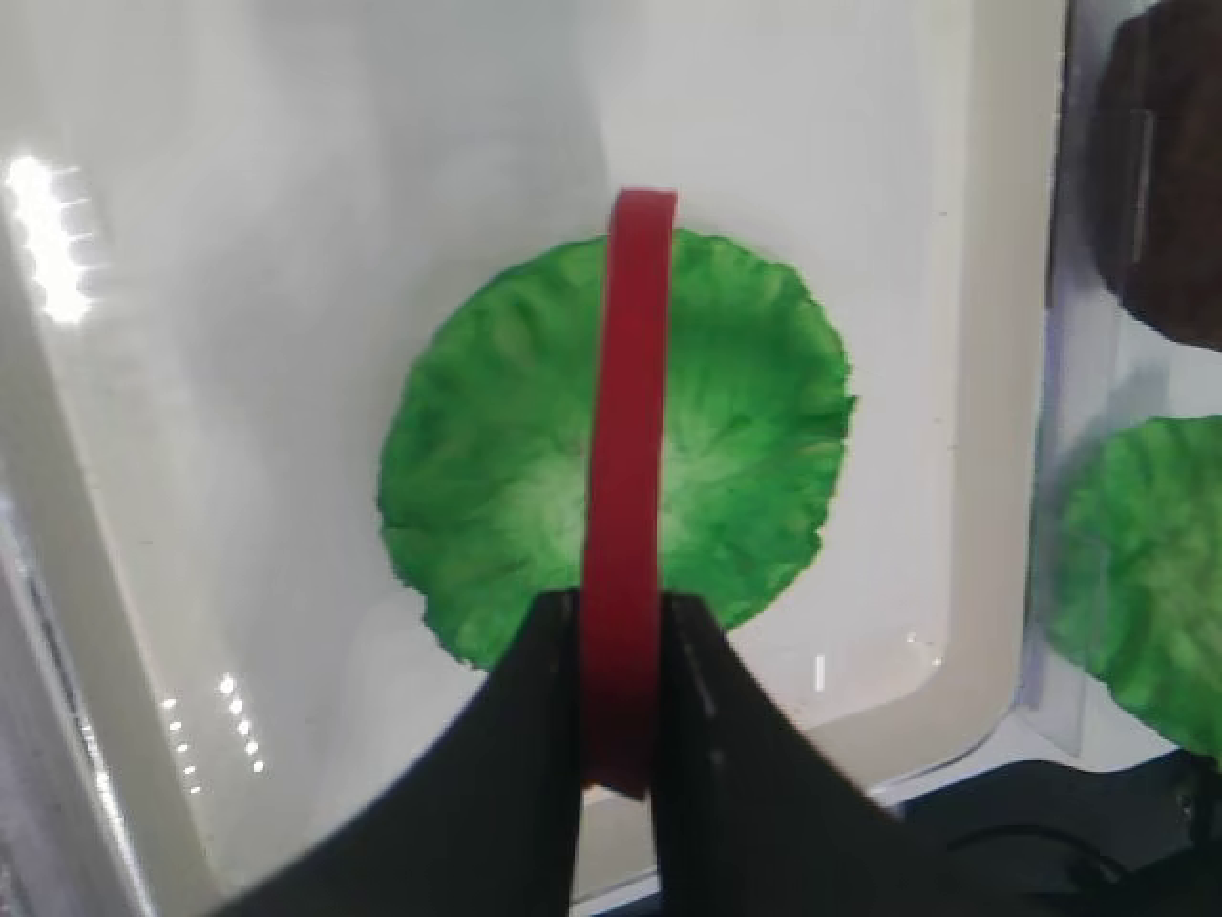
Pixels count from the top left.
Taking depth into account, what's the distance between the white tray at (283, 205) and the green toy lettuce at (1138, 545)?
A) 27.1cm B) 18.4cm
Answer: A
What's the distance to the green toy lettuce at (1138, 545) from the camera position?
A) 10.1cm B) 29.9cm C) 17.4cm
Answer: B
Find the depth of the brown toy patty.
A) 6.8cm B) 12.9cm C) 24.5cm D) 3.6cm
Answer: C
